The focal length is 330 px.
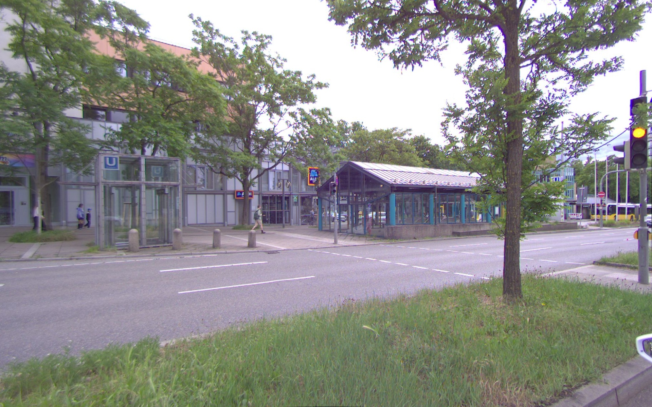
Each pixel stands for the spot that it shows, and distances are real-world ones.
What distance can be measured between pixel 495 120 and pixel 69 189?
27320 mm

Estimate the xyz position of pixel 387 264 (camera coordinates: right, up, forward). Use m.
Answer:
(1.62, -1.55, 9.18)

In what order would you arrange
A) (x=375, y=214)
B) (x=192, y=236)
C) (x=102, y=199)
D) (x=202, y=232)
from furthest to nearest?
(x=375, y=214) > (x=202, y=232) > (x=192, y=236) > (x=102, y=199)

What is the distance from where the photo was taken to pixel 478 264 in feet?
29.6

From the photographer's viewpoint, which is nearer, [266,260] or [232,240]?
[266,260]

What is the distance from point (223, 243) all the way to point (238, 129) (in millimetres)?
11678

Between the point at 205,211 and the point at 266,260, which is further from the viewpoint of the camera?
the point at 205,211

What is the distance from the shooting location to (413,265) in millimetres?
9111

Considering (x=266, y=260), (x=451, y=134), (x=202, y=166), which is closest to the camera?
(x=451, y=134)

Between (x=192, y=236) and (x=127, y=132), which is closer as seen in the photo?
(x=127, y=132)

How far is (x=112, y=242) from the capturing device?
47.3 feet

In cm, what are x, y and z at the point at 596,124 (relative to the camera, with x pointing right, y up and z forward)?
(354, 103, 442)

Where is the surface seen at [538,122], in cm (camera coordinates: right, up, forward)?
(270, 103, 431)

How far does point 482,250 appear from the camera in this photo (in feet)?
40.1

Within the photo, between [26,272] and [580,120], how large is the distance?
1183 cm

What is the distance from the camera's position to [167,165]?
1530cm

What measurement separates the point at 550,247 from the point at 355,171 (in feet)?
42.9

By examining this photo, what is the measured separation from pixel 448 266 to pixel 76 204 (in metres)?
22.5

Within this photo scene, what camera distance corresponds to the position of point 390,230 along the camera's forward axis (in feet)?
60.4

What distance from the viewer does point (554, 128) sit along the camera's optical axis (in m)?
4.73

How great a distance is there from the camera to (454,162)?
4.84 meters

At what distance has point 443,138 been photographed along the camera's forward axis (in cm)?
498

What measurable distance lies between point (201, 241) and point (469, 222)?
17.7 m
